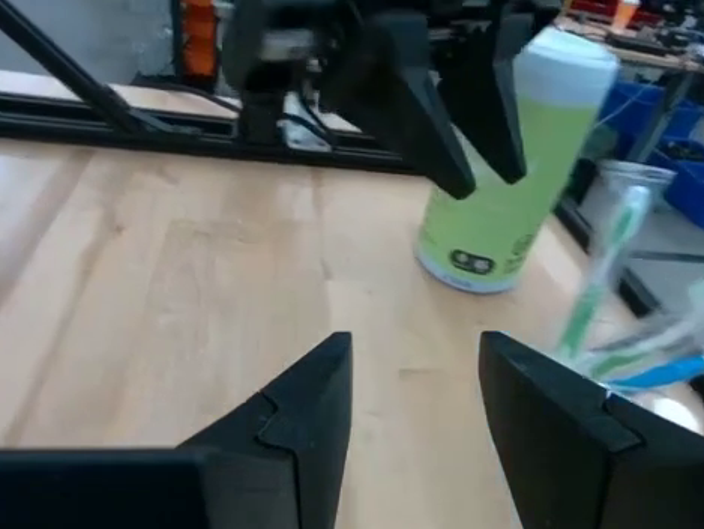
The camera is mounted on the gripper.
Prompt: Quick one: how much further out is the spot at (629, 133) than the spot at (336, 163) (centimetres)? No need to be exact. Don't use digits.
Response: Two hundred twenty-four centimetres.

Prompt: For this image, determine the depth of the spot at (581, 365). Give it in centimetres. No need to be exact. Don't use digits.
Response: Thirty-one centimetres.

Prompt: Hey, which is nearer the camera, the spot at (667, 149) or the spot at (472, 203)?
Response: The spot at (472, 203).

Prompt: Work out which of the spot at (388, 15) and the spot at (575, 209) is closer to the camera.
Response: The spot at (388, 15).

